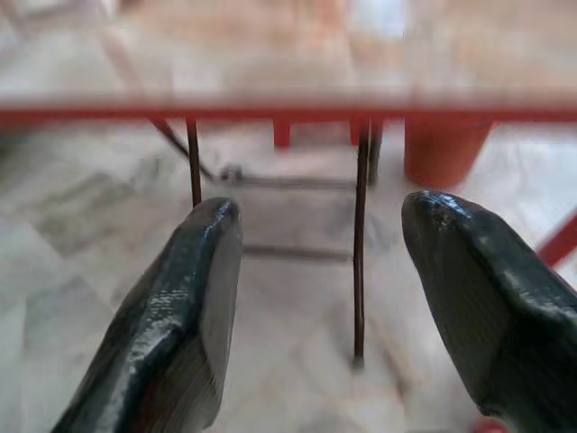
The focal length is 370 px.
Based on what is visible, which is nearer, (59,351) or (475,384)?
(475,384)

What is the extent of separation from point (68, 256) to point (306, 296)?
2.225ft

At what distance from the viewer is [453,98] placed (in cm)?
16.5

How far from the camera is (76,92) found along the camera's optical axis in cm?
19.8

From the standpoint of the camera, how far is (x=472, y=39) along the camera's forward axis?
0.621ft

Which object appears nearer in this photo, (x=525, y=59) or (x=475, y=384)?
(x=475, y=384)

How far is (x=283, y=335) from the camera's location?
836mm

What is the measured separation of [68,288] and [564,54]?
108.7 centimetres

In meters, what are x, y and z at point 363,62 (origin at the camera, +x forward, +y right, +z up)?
(0.186, 0.040, 0.075)

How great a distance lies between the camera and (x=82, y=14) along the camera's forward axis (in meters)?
0.268

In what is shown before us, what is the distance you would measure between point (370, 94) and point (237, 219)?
10.7cm

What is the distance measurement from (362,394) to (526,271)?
79.7cm

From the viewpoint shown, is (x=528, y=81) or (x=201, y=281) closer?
(x=201, y=281)

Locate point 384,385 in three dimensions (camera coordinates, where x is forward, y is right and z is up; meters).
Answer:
(0.760, 0.208, -0.364)

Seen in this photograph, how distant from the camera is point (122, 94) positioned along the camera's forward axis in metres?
0.193

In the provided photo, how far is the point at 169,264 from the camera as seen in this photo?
0.065 metres

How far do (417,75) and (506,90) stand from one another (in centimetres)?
3.9

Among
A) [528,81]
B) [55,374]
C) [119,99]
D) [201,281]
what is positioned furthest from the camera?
[55,374]

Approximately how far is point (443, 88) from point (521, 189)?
101.7cm

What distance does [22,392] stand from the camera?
2.660 feet

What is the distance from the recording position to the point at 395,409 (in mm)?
733

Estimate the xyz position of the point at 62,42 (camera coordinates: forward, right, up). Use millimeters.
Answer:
(241, -145, 110)

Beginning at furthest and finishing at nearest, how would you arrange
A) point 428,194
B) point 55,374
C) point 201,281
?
point 55,374, point 428,194, point 201,281
